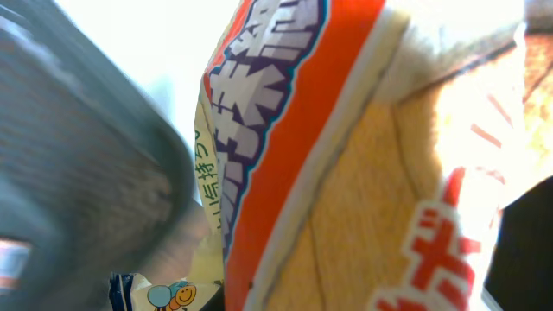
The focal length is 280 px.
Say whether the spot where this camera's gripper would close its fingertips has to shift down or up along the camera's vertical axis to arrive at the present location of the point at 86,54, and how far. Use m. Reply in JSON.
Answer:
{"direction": "up", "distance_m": 0.140}

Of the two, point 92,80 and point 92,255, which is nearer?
point 92,80

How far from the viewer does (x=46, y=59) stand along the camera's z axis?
0.297 meters

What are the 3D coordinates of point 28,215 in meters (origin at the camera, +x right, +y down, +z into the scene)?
(-0.330, 0.079, 0.367)

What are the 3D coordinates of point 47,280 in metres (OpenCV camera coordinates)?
(-0.292, 0.158, 0.352)

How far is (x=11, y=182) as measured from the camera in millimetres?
367

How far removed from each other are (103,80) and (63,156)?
122 mm

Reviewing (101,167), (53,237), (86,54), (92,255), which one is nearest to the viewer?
(86,54)

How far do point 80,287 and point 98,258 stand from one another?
41 millimetres

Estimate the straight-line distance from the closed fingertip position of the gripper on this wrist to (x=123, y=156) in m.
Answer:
0.307

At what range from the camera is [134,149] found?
1.093ft

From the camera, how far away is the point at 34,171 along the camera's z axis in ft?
1.188

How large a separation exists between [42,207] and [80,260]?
89mm

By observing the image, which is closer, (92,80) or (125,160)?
(92,80)

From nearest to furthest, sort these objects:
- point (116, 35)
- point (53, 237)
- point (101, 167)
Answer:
point (116, 35) → point (101, 167) → point (53, 237)

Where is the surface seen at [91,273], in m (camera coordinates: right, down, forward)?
(-0.268, 0.168, 0.398)

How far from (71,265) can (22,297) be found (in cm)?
5.7

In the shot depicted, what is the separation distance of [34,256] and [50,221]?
46 mm

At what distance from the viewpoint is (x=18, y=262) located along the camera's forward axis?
0.340 m

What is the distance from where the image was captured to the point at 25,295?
332 mm

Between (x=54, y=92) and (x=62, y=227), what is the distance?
0.193 meters

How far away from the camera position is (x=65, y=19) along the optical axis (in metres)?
0.278

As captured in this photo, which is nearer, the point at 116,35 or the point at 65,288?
the point at 116,35

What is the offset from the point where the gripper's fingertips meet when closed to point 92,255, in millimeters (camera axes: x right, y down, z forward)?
(-269, 111, 310)

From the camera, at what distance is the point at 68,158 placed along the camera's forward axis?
349 millimetres

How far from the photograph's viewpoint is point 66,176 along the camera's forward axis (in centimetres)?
36.1
